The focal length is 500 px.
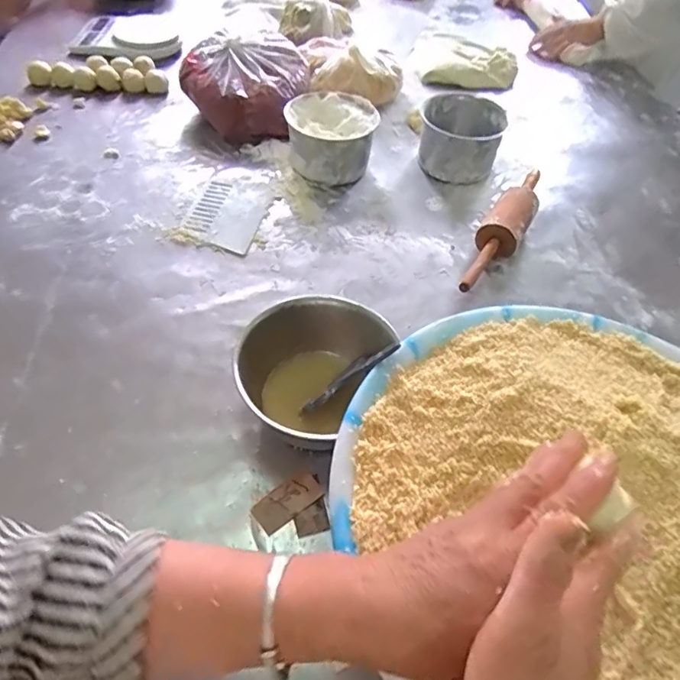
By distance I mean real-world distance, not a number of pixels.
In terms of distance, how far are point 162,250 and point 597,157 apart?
87.5 centimetres

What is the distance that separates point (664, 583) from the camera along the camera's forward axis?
1.175 ft

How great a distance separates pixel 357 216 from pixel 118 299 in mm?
374

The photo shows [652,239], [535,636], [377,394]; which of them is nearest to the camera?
[535,636]

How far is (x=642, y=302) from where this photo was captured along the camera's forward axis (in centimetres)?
78.9

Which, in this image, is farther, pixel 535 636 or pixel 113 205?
pixel 113 205

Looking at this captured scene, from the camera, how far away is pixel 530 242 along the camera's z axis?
0.773m

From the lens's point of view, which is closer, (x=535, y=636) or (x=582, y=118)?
(x=535, y=636)

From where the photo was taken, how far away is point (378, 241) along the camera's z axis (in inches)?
29.86

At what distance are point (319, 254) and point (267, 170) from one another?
213 mm

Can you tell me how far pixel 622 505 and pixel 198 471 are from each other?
0.396 metres

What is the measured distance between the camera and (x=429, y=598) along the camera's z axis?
0.846 feet

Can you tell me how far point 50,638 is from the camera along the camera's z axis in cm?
25.9

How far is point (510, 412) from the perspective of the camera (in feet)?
1.429

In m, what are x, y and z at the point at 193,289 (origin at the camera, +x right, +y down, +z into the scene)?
(-0.200, -0.069, 0.686)

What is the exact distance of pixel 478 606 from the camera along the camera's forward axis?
246 millimetres

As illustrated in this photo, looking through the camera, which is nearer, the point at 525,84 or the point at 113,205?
the point at 113,205

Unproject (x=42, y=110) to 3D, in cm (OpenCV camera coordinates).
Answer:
(-53.8, -41.5, 90.6)

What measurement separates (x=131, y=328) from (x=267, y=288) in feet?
0.602

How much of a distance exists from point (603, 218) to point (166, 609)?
0.951 meters

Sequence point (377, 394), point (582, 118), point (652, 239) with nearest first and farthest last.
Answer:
point (377, 394) → point (652, 239) → point (582, 118)

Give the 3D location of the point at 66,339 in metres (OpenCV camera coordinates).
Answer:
(-0.345, 0.000, 0.634)

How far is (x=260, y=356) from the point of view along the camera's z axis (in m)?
0.592
